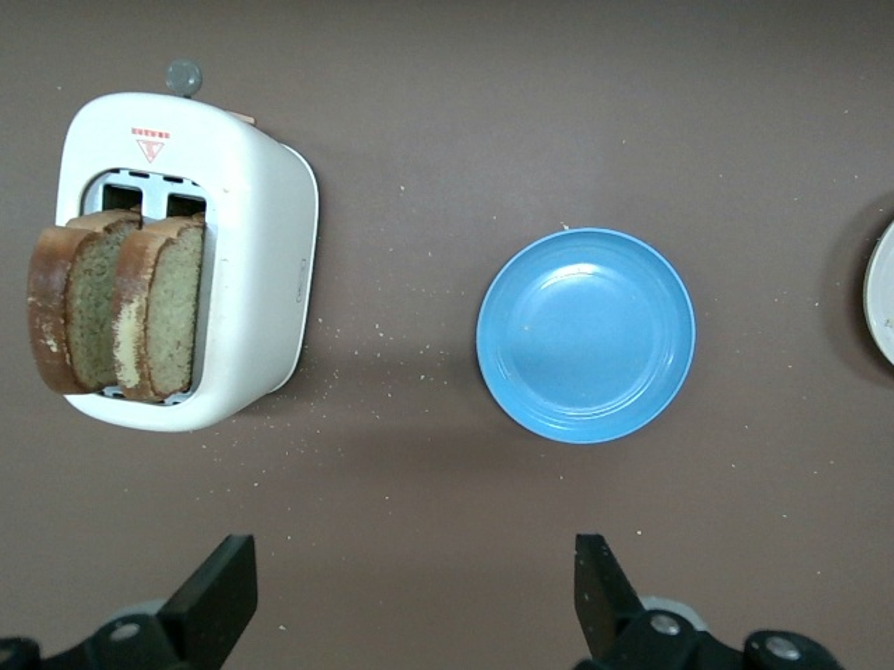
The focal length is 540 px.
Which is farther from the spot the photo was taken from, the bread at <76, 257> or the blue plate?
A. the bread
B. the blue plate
B.
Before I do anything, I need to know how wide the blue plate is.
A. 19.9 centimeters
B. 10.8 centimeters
A.
